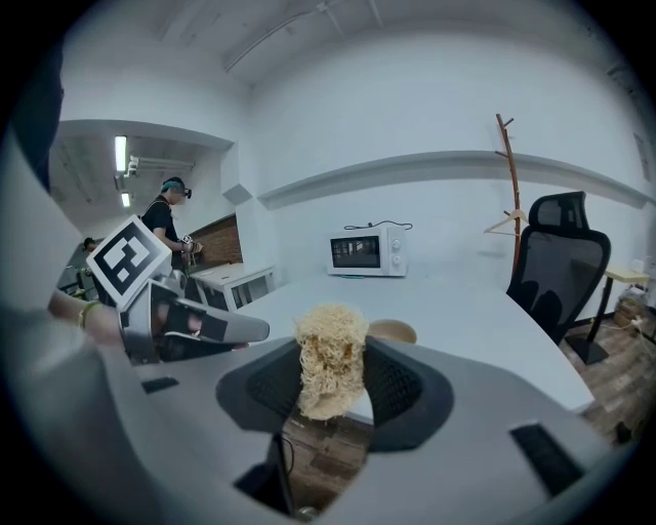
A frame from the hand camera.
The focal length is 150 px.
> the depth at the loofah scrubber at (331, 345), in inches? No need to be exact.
4 in
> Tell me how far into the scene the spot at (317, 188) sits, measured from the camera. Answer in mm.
1357 mm
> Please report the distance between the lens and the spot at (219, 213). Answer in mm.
2085 mm
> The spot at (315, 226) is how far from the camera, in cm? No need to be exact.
145 cm
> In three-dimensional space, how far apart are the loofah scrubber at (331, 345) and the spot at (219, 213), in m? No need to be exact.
2.78 m
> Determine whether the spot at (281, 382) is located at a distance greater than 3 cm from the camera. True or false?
true
